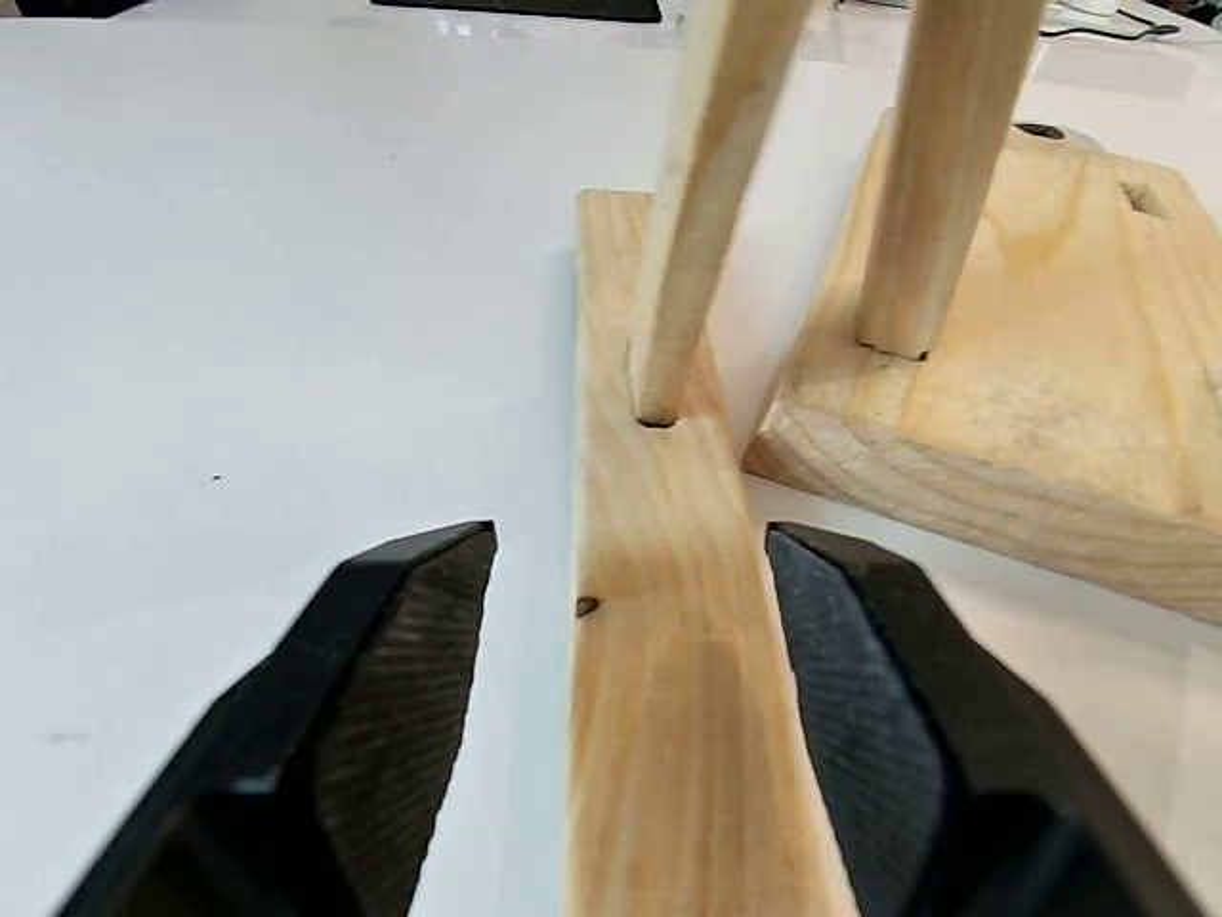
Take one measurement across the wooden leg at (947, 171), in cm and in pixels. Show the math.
Real size ≈ 2.0 cm
Opposite edges: (892, 155), (987, 183)
Size in pixels = √((987 - 892)² + (183 - 155)²) = 99 px
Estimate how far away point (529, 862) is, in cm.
9.4
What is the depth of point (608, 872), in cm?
8.3
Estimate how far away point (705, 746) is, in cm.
9.0
